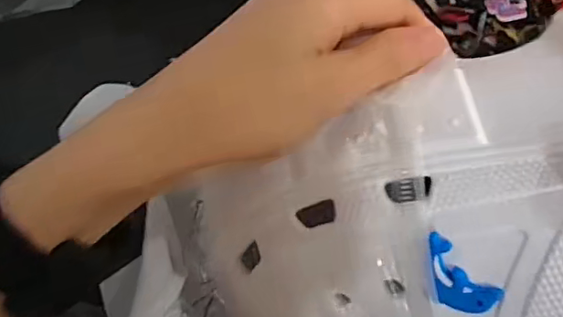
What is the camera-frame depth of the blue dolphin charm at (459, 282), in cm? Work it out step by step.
Edges: (429, 234), (502, 300)
Actual size parallel to the image plane ~ 3.6 cm
Apparent size = sqrt((502 - 429)**2 + (300 - 234)**2) = 98 px
Focal length ~ 570 px
Depth = focal length * actual size / apparent size = 570 * 3.6 / 98 = 20.9 cm
